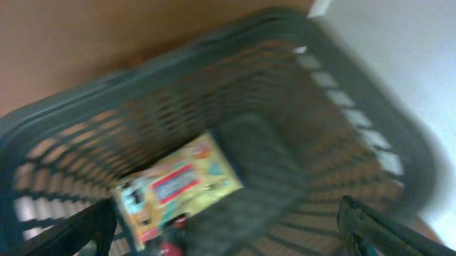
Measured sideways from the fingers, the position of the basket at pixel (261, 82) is 59 millimeters to the right.
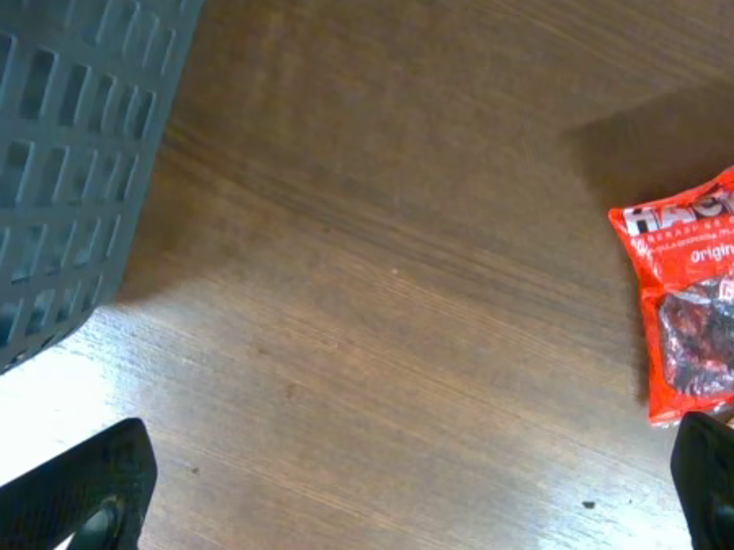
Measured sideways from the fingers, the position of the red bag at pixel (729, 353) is 183 millimeters to the right.
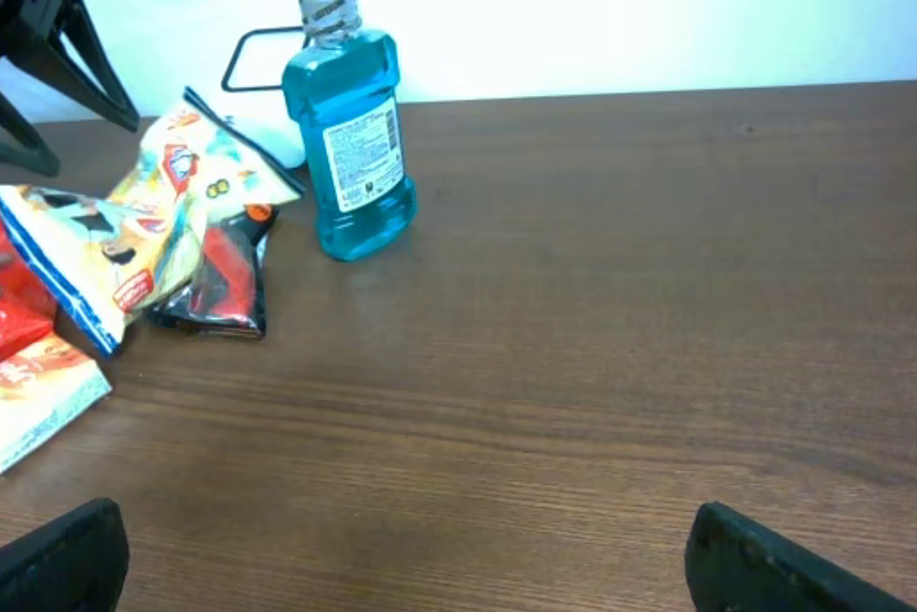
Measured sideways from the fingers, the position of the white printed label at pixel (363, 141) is 27 millimeters to the left.
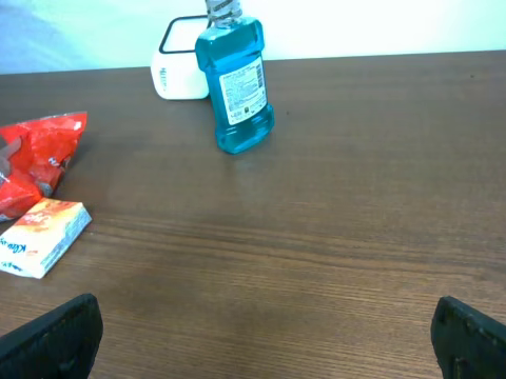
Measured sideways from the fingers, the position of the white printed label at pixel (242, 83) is 25 millimeters to the left.
